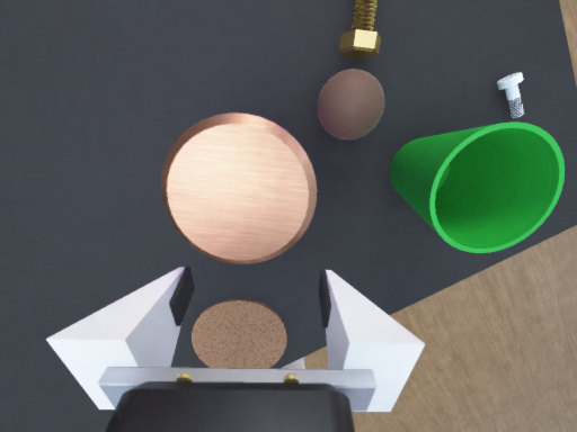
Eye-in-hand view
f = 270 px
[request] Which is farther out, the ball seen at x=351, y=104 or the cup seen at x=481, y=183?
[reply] the cup
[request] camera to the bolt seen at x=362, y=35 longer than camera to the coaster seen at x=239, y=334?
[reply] no
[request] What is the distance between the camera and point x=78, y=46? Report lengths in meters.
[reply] ~0.195m
